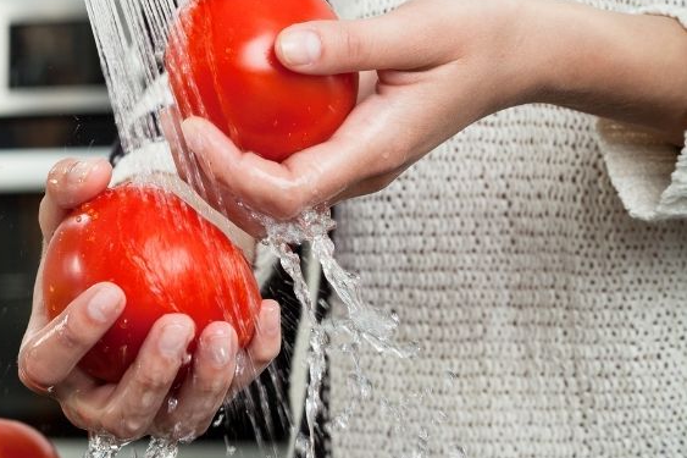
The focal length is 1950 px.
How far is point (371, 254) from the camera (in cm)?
92.7
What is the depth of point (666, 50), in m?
0.812
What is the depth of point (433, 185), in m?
0.920
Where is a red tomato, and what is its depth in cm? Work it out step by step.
Location: (148, 269)
Opposite edges: (48, 252), (258, 291)
Apparent size = √((258 − 48)² + (291 − 252)²) = 214 px
Actual size ≈ 8.2 cm
Distance from the camera = focal length × actual size ÷ apparent size = 1950 × 8.2 ÷ 214 = 74.7 cm
